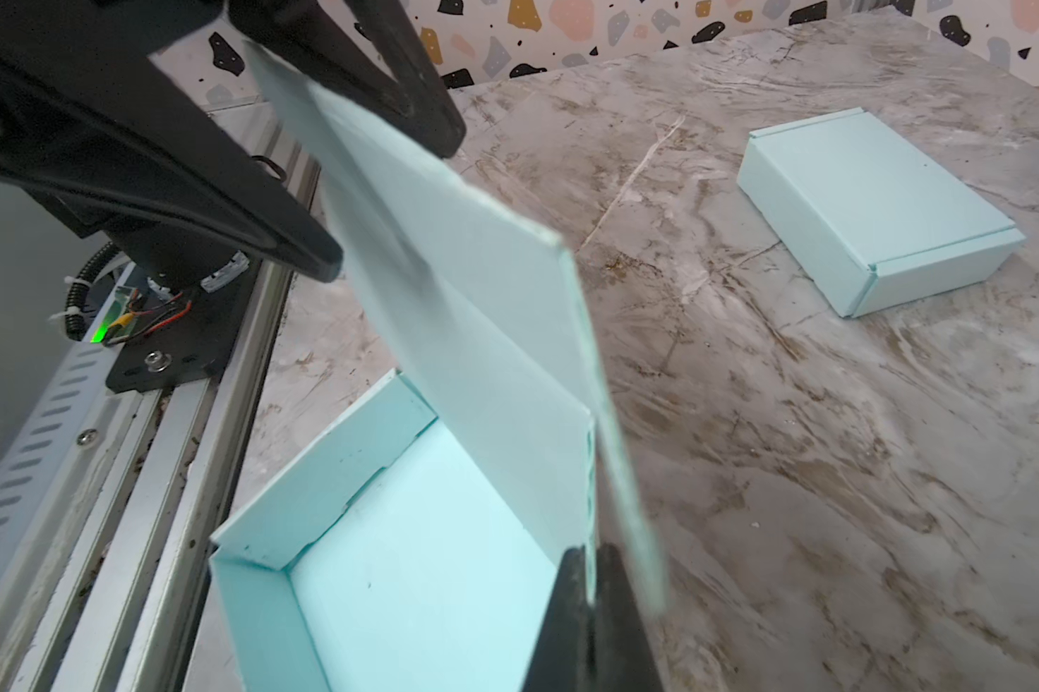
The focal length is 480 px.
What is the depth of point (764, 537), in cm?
22.8
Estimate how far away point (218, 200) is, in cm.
9.4
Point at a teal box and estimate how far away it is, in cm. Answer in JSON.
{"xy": [891, 233], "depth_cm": 29.2}
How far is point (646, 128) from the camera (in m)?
0.47
